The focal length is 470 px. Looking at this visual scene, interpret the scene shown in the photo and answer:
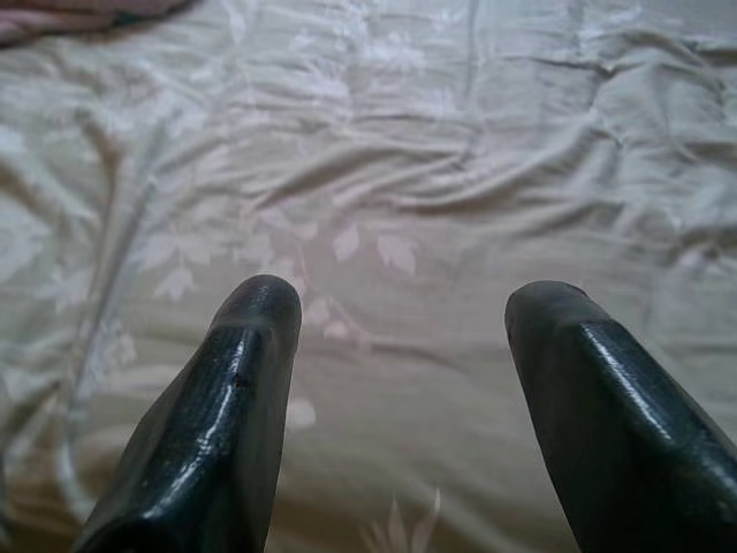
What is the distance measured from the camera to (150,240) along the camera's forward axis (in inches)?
14.78

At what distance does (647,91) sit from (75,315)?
0.610 m

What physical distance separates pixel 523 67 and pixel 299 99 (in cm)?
26.6

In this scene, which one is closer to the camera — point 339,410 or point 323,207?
point 339,410

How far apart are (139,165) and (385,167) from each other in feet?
0.730

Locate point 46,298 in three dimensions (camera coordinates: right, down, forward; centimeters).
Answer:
(-23.6, 1.7, 34.1)

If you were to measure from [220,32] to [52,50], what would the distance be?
0.182 m

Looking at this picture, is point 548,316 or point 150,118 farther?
point 150,118

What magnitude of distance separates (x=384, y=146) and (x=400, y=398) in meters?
0.252

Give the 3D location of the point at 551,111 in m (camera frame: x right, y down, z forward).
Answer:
(0.197, -0.177, 0.496)

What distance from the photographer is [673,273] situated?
37.3cm

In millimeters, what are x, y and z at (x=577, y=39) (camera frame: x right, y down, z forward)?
(265, -299, 582)

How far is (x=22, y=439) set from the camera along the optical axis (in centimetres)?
29.1

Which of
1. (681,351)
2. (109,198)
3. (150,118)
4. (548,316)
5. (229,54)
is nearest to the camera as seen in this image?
(548,316)

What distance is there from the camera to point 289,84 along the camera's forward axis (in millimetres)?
506

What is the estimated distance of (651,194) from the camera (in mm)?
425

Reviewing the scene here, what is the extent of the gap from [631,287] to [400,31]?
0.419 m

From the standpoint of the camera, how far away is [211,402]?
2.33 inches

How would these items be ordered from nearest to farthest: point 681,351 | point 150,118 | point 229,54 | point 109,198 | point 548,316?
point 548,316, point 681,351, point 109,198, point 150,118, point 229,54

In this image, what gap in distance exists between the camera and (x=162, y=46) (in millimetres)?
533

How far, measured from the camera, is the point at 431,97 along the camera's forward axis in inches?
19.84

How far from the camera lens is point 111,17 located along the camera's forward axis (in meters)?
0.546

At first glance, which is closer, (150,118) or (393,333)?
(393,333)
